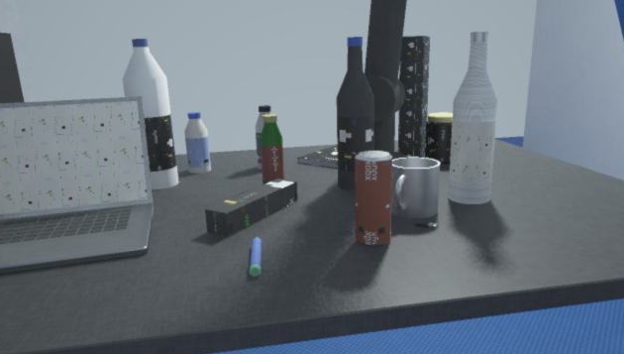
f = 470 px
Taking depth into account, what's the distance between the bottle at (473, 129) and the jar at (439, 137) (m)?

roughly 0.320 m

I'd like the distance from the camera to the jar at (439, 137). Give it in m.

roughly 1.145 m

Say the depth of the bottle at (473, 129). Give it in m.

roughly 0.826 m

